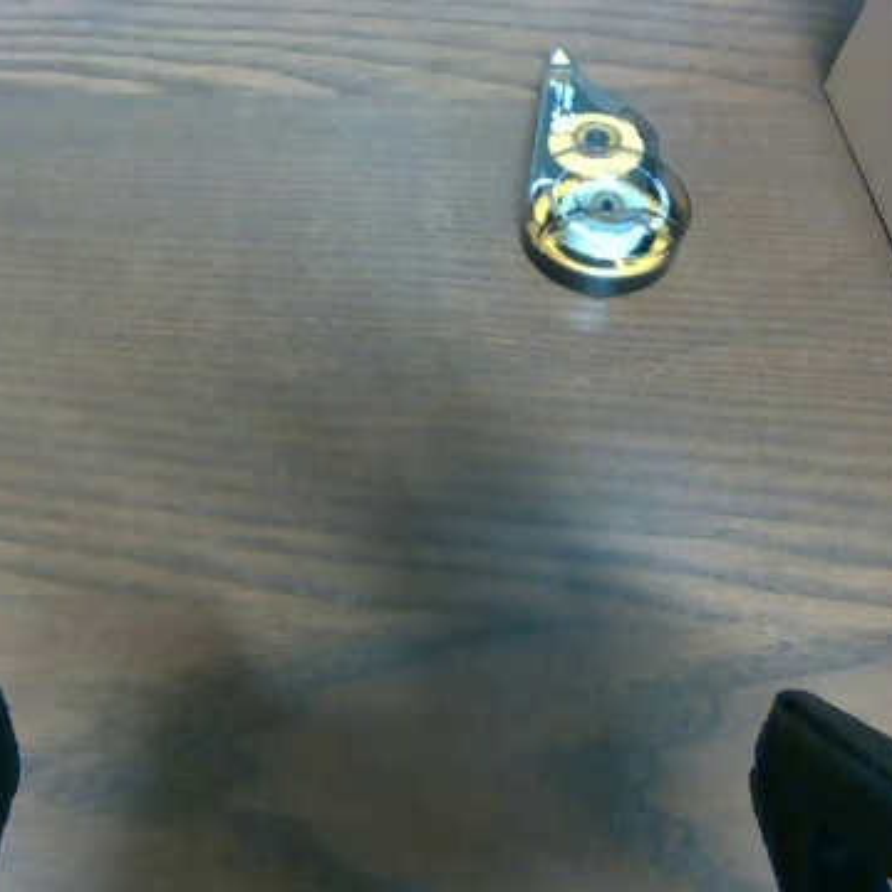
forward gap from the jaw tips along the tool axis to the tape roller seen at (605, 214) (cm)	16.3
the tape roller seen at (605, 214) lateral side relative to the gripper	right
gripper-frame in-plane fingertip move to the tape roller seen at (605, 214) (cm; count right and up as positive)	[6.5, 3.1]
